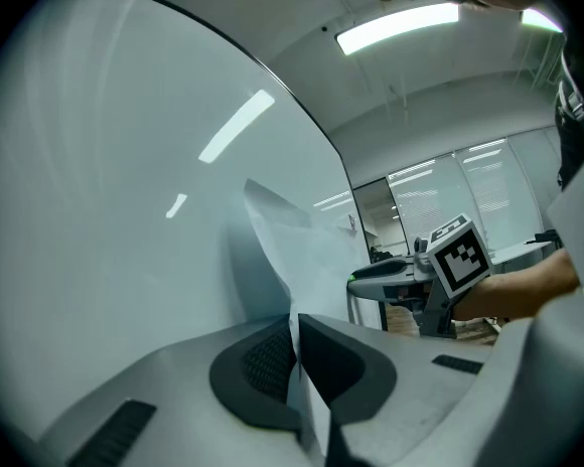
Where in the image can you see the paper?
(283,250)

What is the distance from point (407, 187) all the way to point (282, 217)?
2.628 meters

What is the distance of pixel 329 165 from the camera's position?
0.363m

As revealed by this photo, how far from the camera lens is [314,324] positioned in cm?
8.4

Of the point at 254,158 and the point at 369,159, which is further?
the point at 369,159

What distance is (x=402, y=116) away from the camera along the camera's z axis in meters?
1.812

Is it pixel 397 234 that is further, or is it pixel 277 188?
pixel 397 234

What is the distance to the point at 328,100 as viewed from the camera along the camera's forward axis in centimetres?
185.8

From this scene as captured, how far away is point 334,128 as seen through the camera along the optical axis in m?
2.442

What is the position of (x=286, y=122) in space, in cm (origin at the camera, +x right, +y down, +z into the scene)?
(-1.0, -18.3, 22.0)

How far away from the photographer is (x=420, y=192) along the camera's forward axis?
184.0 centimetres

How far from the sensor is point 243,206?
12.1 centimetres

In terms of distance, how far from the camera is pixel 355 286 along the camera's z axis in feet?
0.691

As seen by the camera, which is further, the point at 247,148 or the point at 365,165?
the point at 365,165

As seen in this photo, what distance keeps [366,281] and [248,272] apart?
172mm

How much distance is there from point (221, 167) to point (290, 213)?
0.082 m

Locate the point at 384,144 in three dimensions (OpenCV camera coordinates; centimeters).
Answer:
(149.3, -148.9, 207.2)

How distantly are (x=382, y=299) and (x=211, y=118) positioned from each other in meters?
0.285
